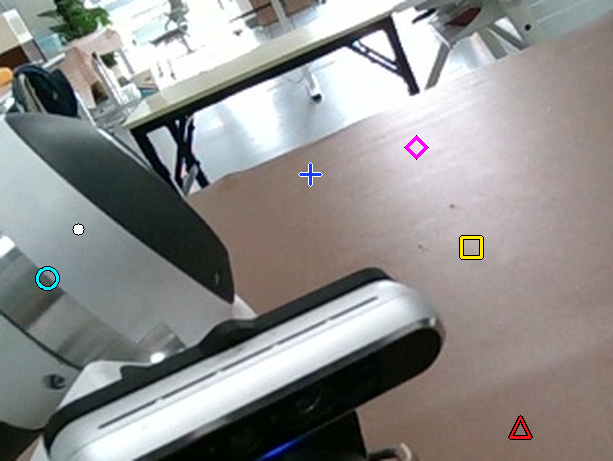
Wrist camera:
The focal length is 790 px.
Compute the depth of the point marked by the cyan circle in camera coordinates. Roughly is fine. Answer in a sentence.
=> The depth is 250 mm.
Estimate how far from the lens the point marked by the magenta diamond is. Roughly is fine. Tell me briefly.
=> 995 mm, roughly.
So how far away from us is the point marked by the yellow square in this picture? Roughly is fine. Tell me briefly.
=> Around 681 mm.
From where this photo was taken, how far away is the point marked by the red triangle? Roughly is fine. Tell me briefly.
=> 446 mm, roughly.
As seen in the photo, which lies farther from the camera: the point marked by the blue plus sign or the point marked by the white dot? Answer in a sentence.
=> The more distant is the point marked by the blue plus sign.
